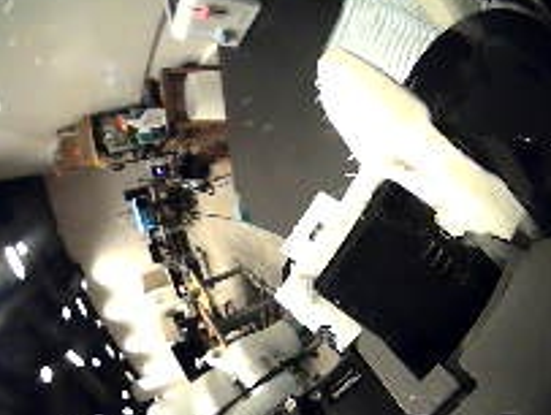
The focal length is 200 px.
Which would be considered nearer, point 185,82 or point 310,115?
point 310,115

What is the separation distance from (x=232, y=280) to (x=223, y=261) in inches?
14.77

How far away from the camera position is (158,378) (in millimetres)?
4587

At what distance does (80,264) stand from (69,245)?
0.648 metres

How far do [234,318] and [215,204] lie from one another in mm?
1878

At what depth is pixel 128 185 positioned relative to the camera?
4.841m

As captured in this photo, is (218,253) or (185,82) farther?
(218,253)

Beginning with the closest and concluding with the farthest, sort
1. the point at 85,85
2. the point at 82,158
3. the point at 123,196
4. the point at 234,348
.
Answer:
the point at 234,348
the point at 85,85
the point at 82,158
the point at 123,196

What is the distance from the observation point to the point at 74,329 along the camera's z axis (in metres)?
2.879

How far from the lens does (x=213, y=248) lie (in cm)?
384.9

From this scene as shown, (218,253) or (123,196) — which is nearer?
(218,253)

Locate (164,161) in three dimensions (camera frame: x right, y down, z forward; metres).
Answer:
(-2.775, -1.250, 4.736)

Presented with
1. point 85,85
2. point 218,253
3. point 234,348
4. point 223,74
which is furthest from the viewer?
point 218,253

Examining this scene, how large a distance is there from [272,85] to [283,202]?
0.287m

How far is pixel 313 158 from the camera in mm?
422

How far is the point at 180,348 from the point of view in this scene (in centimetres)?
172.4

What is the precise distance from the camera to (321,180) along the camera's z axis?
41.7cm

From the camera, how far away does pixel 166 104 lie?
1092mm

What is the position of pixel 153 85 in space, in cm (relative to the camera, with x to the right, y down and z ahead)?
(-79.6, -87.4, 115.4)

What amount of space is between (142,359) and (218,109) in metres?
7.761

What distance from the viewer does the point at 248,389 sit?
290mm

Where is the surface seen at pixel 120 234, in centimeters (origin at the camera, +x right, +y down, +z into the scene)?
(-434.0, 65.4, 476.6)

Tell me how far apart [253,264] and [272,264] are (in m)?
0.466
